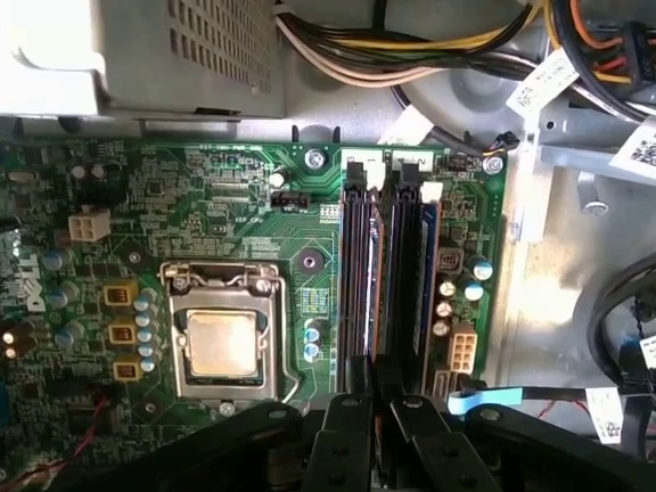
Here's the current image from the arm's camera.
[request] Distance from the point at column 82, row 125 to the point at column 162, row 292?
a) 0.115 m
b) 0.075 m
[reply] b)
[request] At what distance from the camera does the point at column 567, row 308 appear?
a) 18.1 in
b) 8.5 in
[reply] b)
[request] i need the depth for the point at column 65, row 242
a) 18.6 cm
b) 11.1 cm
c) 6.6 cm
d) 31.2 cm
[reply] a)
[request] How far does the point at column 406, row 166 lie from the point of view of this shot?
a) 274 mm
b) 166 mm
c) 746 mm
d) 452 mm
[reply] b)
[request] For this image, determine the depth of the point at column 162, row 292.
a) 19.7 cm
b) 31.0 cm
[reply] a)
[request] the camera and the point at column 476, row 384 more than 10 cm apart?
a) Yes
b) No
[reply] a)
